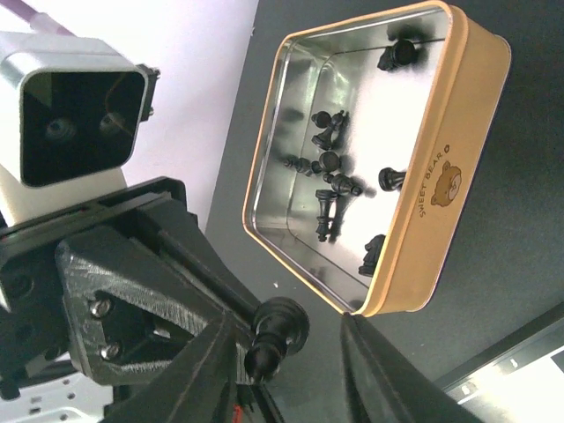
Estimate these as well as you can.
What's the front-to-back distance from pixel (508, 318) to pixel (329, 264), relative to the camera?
~5 in
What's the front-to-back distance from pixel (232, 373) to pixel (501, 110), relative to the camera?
~4 in
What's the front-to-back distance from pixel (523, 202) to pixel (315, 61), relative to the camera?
~5 in
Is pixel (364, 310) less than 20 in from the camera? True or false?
true
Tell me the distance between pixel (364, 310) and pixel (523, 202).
~4 in
